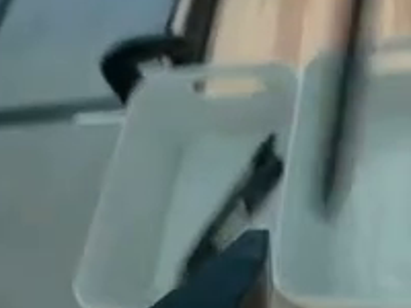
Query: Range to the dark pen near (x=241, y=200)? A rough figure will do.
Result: 52 centimeters
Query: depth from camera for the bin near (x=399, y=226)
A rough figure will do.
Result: 46 centimeters
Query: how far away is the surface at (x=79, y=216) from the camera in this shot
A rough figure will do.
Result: 179 centimeters
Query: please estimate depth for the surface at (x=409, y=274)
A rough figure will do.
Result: 44 centimeters
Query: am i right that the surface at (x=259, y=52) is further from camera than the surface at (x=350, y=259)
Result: yes
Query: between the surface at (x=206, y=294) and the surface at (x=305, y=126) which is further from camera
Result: the surface at (x=305, y=126)
